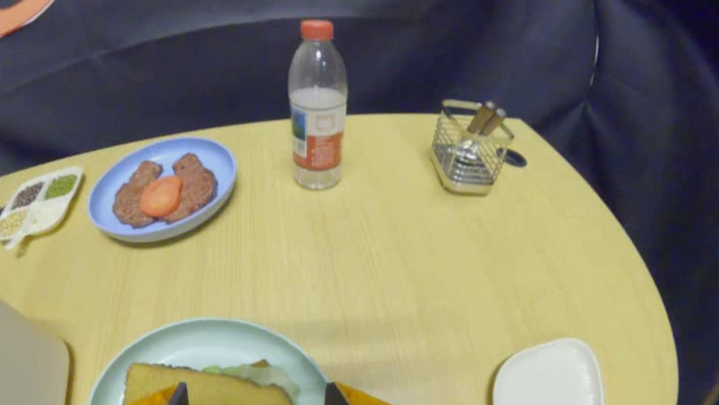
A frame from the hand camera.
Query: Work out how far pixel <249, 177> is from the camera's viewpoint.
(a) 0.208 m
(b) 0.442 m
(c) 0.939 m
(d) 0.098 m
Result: b
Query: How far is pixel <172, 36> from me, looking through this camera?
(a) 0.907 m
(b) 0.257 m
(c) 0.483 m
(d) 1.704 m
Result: c
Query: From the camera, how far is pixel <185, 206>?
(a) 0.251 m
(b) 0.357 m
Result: b
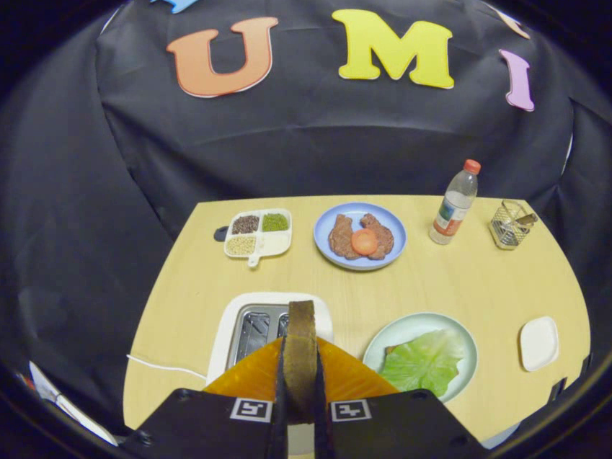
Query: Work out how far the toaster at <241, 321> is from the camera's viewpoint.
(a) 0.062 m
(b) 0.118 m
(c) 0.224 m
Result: c
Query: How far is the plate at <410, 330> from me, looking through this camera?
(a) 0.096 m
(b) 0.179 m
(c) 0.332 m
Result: c
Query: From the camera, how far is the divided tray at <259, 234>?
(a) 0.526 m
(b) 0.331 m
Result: a
